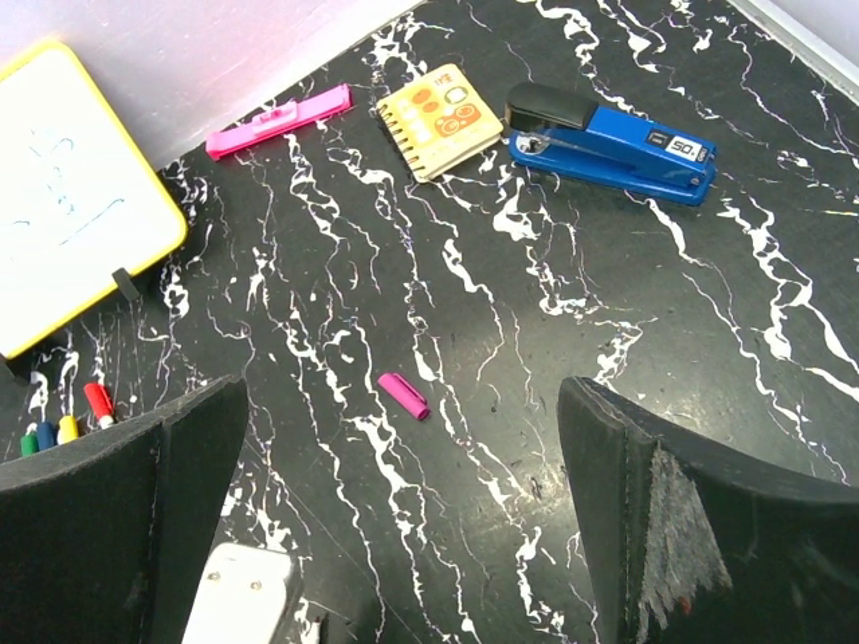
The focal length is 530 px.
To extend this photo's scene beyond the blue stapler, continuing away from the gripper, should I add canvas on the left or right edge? Right.
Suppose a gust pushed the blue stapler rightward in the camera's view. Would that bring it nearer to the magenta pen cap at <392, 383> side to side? No.
